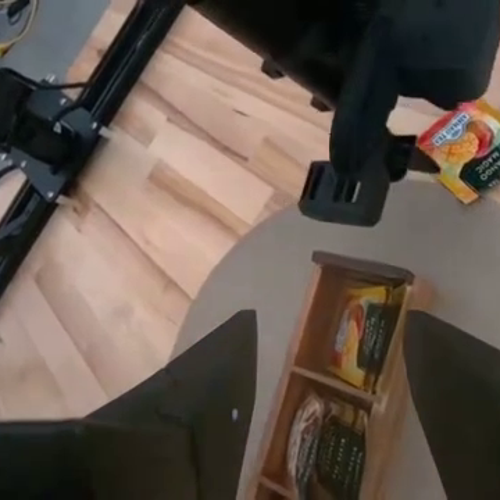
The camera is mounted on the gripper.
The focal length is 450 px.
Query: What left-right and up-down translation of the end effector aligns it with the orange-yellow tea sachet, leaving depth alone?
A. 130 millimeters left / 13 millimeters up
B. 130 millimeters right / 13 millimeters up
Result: B
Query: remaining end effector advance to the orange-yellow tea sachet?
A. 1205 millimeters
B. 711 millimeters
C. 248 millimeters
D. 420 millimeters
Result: C
